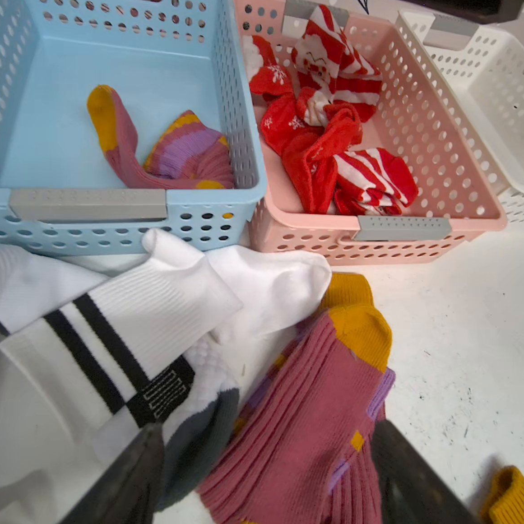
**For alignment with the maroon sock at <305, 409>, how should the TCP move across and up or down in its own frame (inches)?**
right 1.1 inches / down 3.5 inches

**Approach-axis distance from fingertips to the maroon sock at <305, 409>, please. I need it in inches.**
3.1 inches

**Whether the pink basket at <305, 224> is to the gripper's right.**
yes

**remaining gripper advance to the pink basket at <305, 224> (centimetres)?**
12.6 centimetres

